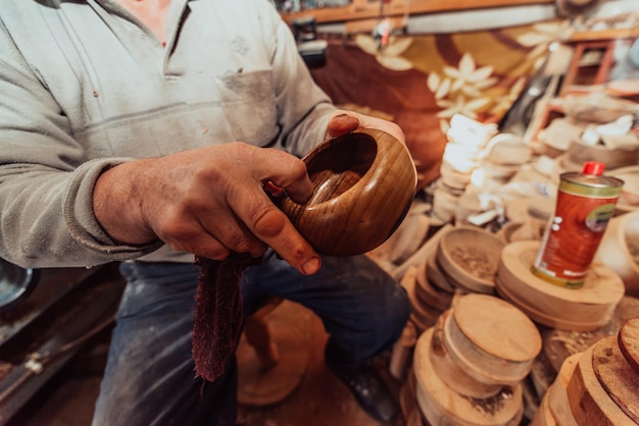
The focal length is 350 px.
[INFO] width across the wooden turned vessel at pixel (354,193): 4 in
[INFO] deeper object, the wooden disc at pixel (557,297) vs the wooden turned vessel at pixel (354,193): the wooden disc
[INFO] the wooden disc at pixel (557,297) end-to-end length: 6 in
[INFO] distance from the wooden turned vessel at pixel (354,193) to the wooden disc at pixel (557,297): 14 in
